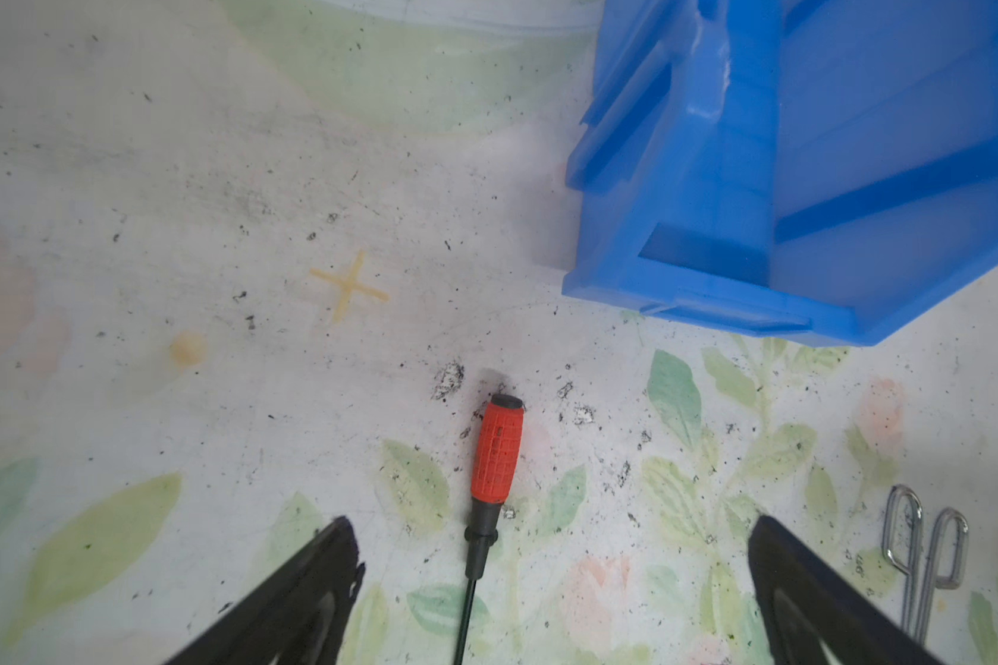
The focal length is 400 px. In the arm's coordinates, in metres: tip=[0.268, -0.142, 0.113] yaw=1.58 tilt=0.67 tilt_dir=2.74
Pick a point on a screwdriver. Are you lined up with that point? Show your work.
Screwdriver: pixel (500, 436)
Spot straight below the gripper: (495, 470)
Offset right in the image ≈ 0.002 m
Offset up in the image ≈ 0.014 m
Image right, in the arm's axes = (cos(yaw), sin(yaw)) = (cos(1.58), sin(1.58)) = (-0.009, 1.000)
Image up, in the arm's axes = (-sin(yaw), cos(yaw)) = (-1.000, -0.009)
Move = offset right * image right + offset up * image up = 0.002 * (-0.009, 1.000) + 0.014 * (-1.000, -0.009) = (-0.014, 0.002) m
Target = tip + move = (0.268, -0.142) + (-0.014, 0.002) = (0.254, -0.140) m
Distance to move = sqrt((-0.014)^2 + 0.002^2) = 0.014 m
Lined up (within 0.02 m)? 0.014 < 0.02, so yes
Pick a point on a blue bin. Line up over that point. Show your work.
Blue bin: pixel (802, 163)
Spot straight below the gripper: (495, 470)
Offset right in the image ≈ 0.180 m
Offset up in the image ≈ 0.153 m
Image right, in the arm's axes = (cos(yaw), sin(yaw)) = (cos(1.58), sin(1.58)) = (-0.009, 1.000)
Image up, in the arm's axes = (-sin(yaw), cos(yaw)) = (-1.000, -0.009)
Move = offset right * image right + offset up * image up = 0.180 * (-0.009, 1.000) + 0.153 * (-1.000, -0.009) = (-0.155, 0.179) m
Target = tip + move = (0.268, -0.142) + (-0.155, 0.179) = (0.113, 0.037) m
Distance to move = sqrt((-0.155)^2 + 0.179^2) = 0.237 m
Lined up before moving (within 0.02 m)? 0.237 >= 0.02, so no
